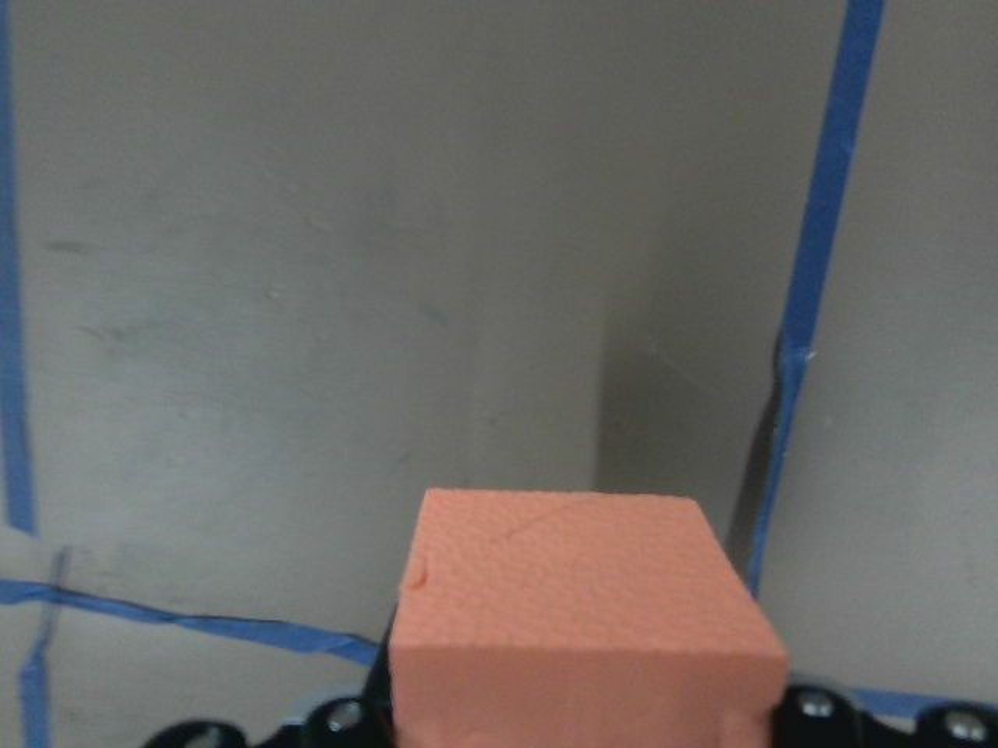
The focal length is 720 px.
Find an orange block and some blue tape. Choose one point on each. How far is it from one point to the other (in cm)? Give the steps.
Orange block: at (566, 619), depth ~ 10.9 cm
Blue tape: at (796, 312), depth ~ 21.3 cm
Difference across the image ~ 9.5 cm
Depth difference = 21.3 - 10.9 = 10.4 cm
Total distance = sqrt(difference across the image**2 + depth difference**2) = sqrt(9.5**2 + 10.4**2) = 14.1 cm
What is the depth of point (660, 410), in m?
0.222
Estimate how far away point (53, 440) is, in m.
0.231
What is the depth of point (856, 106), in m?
0.198
